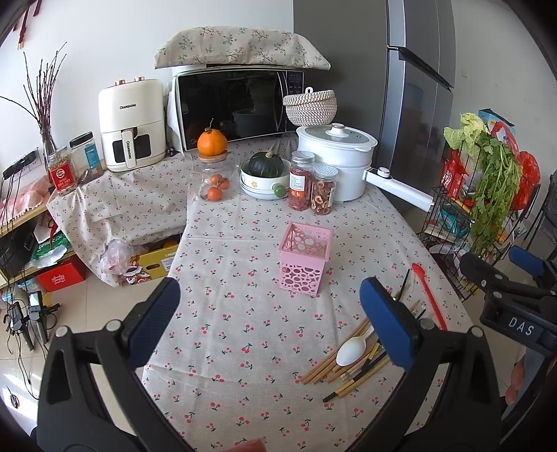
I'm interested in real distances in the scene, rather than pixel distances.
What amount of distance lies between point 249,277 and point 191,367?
0.198m

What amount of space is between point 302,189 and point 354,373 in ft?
1.374

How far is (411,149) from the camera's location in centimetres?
72.1

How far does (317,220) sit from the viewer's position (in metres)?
0.530

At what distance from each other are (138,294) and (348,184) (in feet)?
2.692

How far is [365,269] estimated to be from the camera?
0.398 metres

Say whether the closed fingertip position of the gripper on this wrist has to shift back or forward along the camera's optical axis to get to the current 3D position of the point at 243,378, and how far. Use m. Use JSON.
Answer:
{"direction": "forward", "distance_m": 0.105}

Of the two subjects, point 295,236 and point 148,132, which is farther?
point 148,132

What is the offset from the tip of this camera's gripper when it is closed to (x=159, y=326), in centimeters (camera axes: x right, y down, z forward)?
(-4.9, 1.4, -5.2)

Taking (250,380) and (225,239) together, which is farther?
(225,239)

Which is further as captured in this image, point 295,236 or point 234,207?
point 234,207

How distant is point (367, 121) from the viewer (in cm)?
69.2

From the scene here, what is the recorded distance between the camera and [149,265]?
2.263ft

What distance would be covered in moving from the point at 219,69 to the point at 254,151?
0.341 metres

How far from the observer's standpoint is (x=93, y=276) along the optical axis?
0.704 metres

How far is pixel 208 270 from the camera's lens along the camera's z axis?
1.317ft

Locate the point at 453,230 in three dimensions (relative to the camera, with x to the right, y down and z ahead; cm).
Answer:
(51.6, 3.2, 43.3)

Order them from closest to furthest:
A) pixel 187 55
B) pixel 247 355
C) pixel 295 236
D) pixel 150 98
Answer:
pixel 247 355 < pixel 295 236 < pixel 187 55 < pixel 150 98

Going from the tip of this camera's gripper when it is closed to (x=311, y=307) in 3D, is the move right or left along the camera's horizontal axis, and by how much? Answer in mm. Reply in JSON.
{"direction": "right", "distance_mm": 72}

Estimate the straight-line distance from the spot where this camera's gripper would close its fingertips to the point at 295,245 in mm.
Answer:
264

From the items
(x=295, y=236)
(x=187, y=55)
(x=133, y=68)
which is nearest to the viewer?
(x=295, y=236)

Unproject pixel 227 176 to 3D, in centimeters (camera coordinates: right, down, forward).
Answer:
(-12.3, -12.5, 62.1)

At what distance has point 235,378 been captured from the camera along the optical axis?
0.235 m

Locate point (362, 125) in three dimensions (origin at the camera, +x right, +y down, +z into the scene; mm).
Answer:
(363, -362, 716)

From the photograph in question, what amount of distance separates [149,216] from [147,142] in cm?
25.4

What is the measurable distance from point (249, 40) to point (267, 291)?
0.678m

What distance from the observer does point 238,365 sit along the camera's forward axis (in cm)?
25.3
